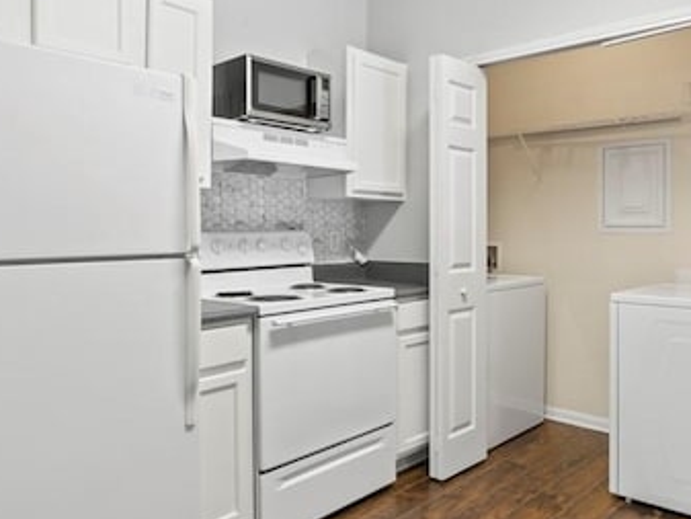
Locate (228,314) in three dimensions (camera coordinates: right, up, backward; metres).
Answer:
(-0.39, -0.19, -2.23)

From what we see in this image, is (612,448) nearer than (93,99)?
No

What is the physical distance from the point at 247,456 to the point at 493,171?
258 centimetres

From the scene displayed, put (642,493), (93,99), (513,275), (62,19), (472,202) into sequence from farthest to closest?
(513,275)
(472,202)
(642,493)
(62,19)
(93,99)

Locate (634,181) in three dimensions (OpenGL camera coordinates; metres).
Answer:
(1.64, 0.44, -3.45)

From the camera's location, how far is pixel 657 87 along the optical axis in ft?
10.9

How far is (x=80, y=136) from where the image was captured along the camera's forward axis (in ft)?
5.67

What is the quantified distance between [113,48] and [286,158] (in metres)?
0.77

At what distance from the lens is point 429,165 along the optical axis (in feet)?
10.3

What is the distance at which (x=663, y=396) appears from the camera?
8.20 feet

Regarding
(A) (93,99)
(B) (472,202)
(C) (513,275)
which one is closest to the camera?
(A) (93,99)

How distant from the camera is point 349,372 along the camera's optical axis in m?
2.64

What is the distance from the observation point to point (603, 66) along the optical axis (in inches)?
138

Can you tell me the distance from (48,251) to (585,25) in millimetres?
2313

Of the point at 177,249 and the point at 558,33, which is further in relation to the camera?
the point at 558,33

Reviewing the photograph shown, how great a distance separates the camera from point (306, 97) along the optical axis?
294 cm

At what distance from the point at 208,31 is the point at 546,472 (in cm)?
249

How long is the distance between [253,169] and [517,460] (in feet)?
6.36

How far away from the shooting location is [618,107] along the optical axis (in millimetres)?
3467

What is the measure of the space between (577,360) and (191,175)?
2676mm

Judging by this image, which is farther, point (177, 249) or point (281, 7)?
point (281, 7)

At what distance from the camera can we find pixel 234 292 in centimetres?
291

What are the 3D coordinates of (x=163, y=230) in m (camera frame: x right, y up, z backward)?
(-0.53, 0.09, -1.90)
